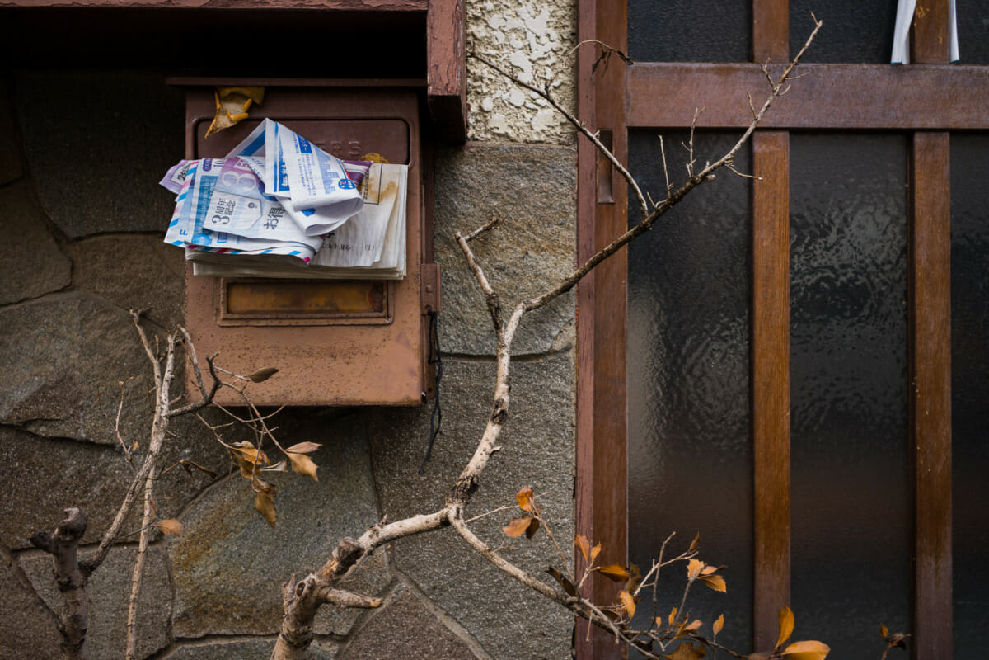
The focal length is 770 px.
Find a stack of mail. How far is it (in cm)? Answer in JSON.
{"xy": [290, 211], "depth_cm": 70.1}
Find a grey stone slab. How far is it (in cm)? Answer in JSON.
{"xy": [269, 555], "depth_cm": 86.6}
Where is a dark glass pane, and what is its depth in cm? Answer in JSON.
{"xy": [691, 380], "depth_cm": 93.8}
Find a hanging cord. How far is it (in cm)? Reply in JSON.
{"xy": [439, 375], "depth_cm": 84.9}
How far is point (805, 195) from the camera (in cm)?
94.4
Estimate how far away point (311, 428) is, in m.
0.876
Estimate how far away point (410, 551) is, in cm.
86.9
